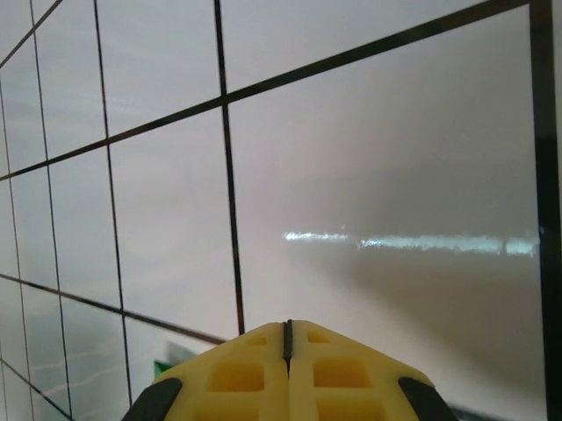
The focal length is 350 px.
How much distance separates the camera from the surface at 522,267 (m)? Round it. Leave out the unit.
0.08
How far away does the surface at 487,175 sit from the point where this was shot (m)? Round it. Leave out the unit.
0.08
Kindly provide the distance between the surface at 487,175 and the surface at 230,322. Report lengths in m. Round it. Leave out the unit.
0.11
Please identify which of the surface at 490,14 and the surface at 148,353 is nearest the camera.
surface at 490,14
